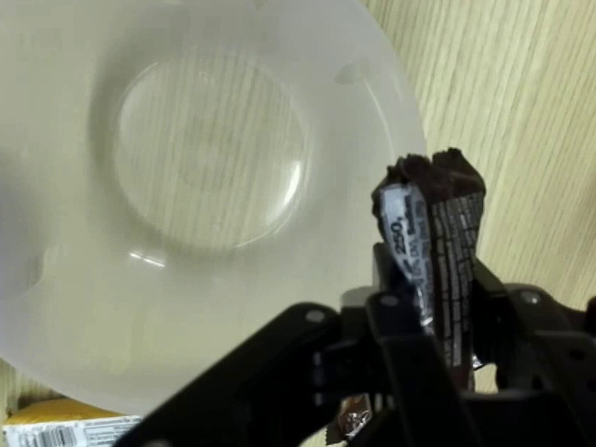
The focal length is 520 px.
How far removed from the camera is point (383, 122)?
0.215 meters

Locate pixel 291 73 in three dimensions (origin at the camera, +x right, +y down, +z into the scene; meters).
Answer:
(-0.003, -0.078, 0.268)

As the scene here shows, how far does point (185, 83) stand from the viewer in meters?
0.273

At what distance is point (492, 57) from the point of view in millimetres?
266

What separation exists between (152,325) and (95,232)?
65 mm

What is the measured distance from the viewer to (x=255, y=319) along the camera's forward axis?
298mm

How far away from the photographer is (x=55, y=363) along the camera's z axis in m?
0.230

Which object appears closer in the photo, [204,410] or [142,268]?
[204,410]

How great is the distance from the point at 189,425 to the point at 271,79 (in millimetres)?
212

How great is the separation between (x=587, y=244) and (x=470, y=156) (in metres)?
0.091

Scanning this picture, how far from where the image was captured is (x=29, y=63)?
0.233 metres

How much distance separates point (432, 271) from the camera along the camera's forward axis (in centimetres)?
13.8

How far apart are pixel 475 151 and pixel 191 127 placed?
0.154m

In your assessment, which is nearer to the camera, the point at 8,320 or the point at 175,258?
the point at 8,320

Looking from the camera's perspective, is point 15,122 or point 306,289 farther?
point 306,289

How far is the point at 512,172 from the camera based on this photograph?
28.5 centimetres

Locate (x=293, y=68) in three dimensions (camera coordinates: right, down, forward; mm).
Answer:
(-2, -80, 267)
